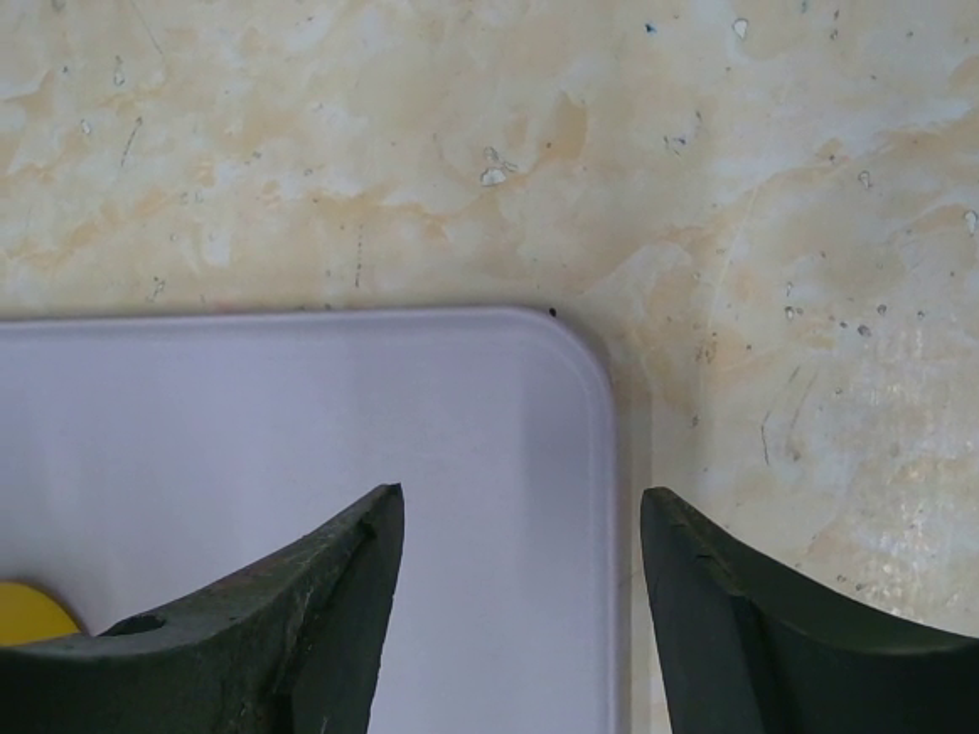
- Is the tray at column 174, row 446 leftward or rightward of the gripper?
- The tray at column 174, row 446 lies to the gripper's left.
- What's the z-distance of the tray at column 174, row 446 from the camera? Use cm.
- The image puts the tray at column 174, row 446 at a depth of 25.3 centimeters.
